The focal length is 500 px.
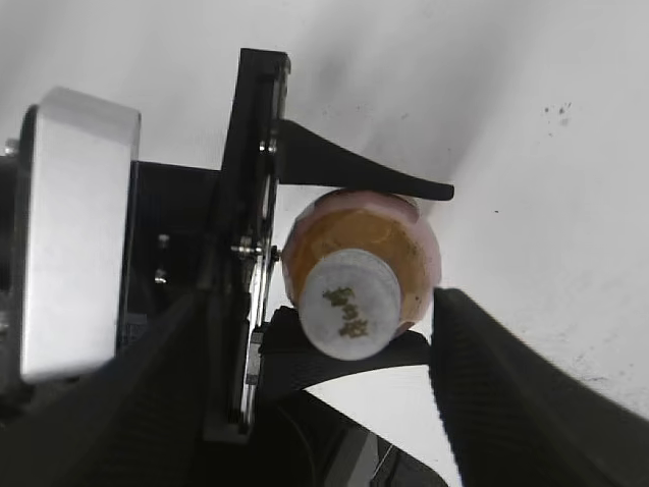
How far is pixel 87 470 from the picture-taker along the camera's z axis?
0.062 meters

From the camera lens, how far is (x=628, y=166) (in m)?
0.325

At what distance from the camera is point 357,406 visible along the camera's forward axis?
0.374 metres

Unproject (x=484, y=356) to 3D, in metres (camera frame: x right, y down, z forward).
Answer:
(0.028, 0.020, 0.089)

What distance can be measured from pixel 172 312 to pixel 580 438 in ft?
0.250

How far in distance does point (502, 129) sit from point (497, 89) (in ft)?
0.089

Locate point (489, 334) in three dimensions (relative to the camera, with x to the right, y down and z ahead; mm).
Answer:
(31, 17, 95)

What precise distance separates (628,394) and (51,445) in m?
0.378

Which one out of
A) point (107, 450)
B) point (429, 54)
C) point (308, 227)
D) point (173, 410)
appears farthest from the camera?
point (429, 54)

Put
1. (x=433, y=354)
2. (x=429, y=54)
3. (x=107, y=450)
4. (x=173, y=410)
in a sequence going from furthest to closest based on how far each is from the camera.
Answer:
1. (x=429, y=54)
2. (x=433, y=354)
3. (x=173, y=410)
4. (x=107, y=450)

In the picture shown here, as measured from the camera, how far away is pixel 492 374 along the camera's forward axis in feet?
0.278

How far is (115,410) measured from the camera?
0.074 metres

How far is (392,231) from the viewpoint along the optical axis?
0.181 m

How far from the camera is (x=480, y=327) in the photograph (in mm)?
98

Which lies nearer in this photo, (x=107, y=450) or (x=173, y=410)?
(x=107, y=450)

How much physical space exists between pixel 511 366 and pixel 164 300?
120mm

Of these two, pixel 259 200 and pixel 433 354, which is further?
pixel 259 200

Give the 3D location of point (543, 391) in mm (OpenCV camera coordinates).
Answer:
(33, 23, 78)

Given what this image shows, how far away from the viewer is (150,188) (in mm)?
177

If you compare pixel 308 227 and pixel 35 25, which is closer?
pixel 308 227

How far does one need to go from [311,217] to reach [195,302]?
0.090 m

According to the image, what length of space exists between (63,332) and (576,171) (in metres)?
0.317

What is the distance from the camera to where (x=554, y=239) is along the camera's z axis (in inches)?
13.32
